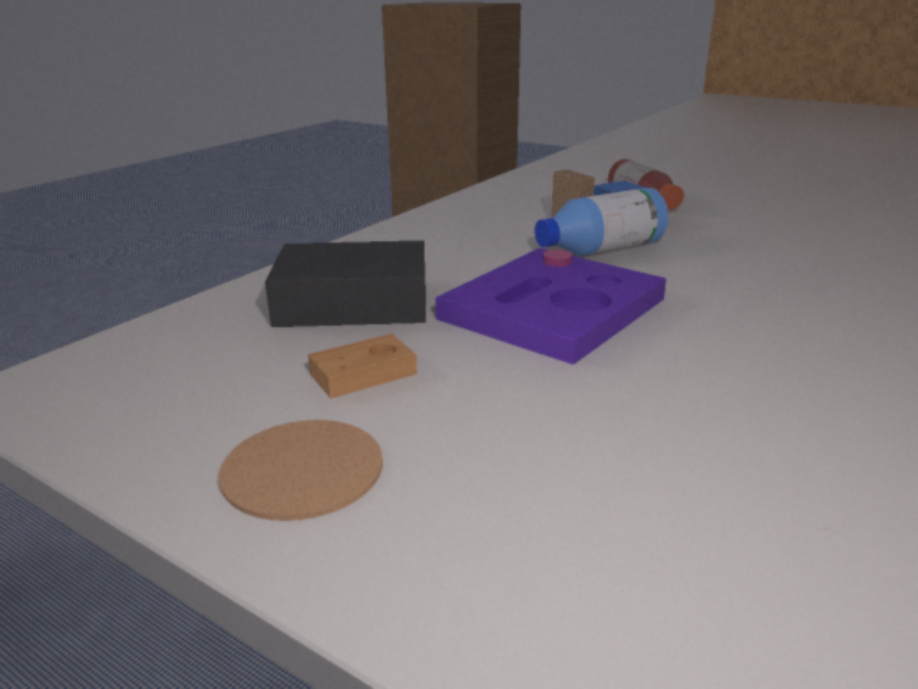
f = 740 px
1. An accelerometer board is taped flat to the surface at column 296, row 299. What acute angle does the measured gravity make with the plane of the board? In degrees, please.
0
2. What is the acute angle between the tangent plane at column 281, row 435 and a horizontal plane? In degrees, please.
0
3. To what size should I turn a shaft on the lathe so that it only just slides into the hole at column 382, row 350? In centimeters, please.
2
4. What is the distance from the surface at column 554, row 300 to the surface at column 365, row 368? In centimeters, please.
20
